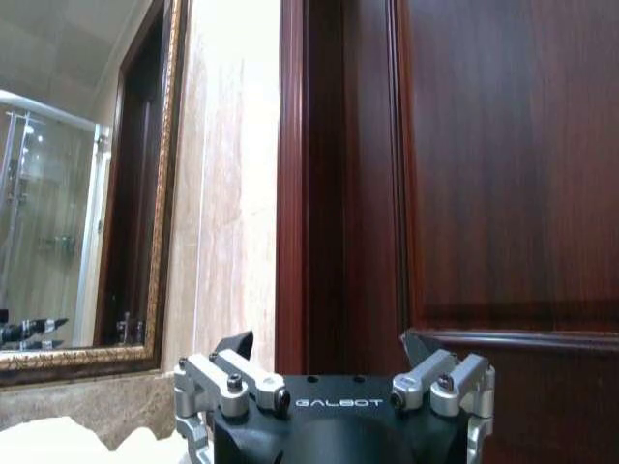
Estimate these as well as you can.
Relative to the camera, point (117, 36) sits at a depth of 162.0 cm.
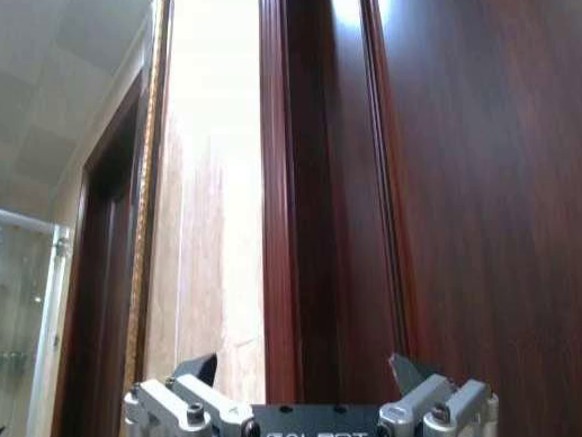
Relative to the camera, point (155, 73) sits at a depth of 107.1 cm.
